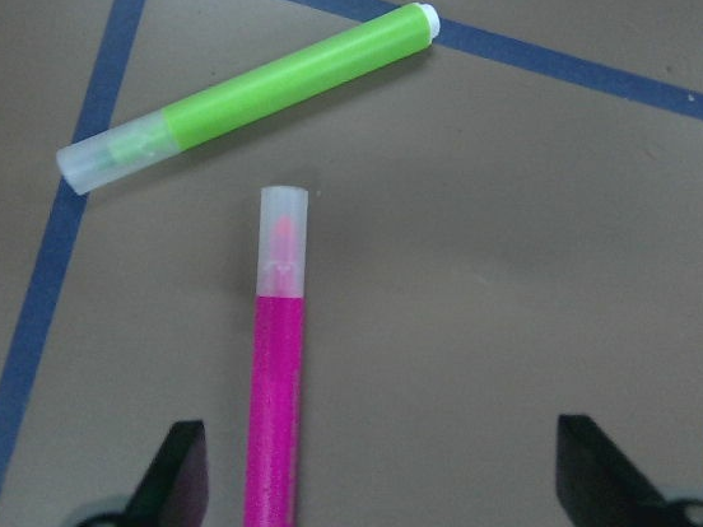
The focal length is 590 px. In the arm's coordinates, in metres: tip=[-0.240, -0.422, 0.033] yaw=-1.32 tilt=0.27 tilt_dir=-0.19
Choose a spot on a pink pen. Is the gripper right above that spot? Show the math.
Pink pen: pixel (282, 252)
Going straight down, the gripper lands at: (357, 411)
Gap right in the picture ≈ -0.025 m
Gap up in the picture ≈ 0.052 m
Picture right, in the arm's axes = (cos(yaw), sin(yaw)) = (cos(-1.32), sin(-1.32)) = (0.248, -0.969)
Picture up, in the arm's axes = (-sin(yaw), cos(yaw)) = (0.969, 0.248)
Move = gap right × picture right + gap up × picture up = -0.025 × (0.248, -0.969) + 0.052 × (0.969, 0.248) = (0.044, 0.037) m
Target = tip + move = (-0.240, -0.422) + (0.044, 0.037) = (-0.196, -0.385) m
Length of the move = √(0.044² + 0.037²) = 0.057 m
Lined up (within 0.02 m)? 0.057 ≥ 0.02, so no
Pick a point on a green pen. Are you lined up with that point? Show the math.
Green pen: pixel (389, 37)
Going straight down, the gripper lands at: (357, 411)
Gap right in the picture ≈ 0.011 m
Gap up in the picture ≈ 0.122 m
Picture right, in the arm's axes = (cos(yaw), sin(yaw)) = (cos(-1.32), sin(-1.32)) = (0.248, -0.969)
Picture up, in the arm's axes = (-sin(yaw), cos(yaw)) = (0.969, 0.248)
Move = gap right × picture right + gap up × picture up = 0.011 × (0.248, -0.969) + 0.122 × (0.969, 0.248) = (0.121, 0.020) m
Target = tip + move = (-0.240, -0.422) + (0.121, 0.020) = (-0.119, -0.402) m
Length of the move = √(0.121² + 0.020²) = 0.123 m
Lined up (within 0.02 m)? 0.123 ≥ 0.02, so no
